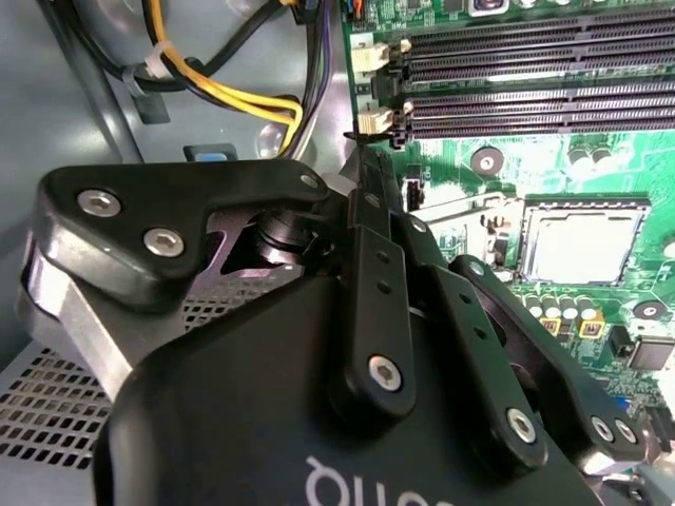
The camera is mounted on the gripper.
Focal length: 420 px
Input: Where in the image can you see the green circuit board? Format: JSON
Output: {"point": [497, 169]}
